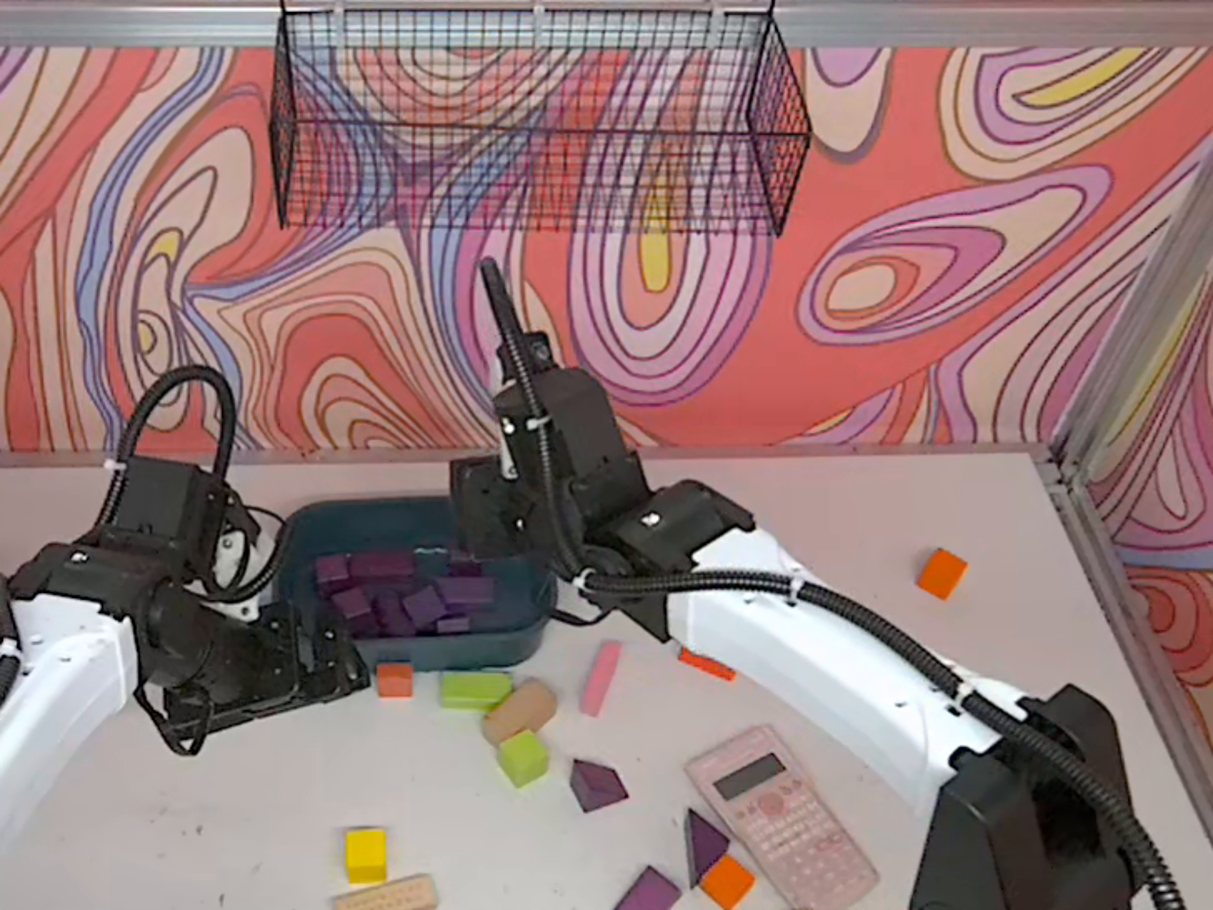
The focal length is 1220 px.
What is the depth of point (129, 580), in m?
0.63
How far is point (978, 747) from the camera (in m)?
0.54
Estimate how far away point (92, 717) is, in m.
0.59
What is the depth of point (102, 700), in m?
0.60
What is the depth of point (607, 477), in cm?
69.7
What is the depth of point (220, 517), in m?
0.74
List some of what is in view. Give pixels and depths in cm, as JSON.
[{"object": "purple triangular prism", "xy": [594, 787], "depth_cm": 96.5}, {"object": "purple brick tilted", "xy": [397, 615], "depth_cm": 107.3}, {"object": "purple brick", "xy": [650, 899], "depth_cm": 92.6}, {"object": "orange wooden cube", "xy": [940, 574], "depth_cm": 111.7}, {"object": "natural wood long block", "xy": [410, 897], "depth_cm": 92.1}, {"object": "pink calculator", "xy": [753, 780], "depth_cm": 97.7}]
